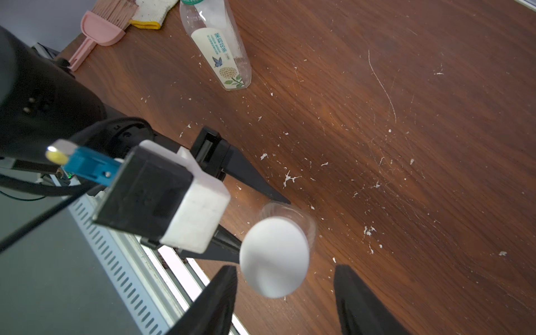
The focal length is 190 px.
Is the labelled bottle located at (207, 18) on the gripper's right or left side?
Pretty sure it's left.
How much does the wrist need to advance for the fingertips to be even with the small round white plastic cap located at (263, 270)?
0.006 meters more.
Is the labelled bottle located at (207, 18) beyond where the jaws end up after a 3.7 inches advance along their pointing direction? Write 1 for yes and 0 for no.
1
